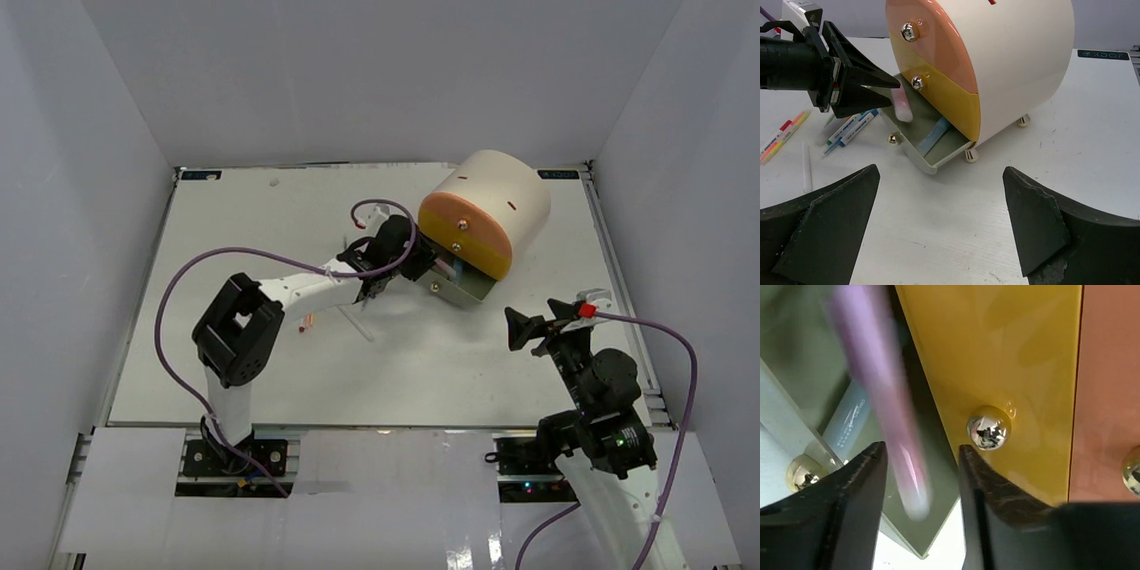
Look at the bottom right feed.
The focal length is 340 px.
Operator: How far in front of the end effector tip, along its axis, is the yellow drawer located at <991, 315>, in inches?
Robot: About 1.2 inches, forward only.
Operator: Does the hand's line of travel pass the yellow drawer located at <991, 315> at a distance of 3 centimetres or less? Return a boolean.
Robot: False
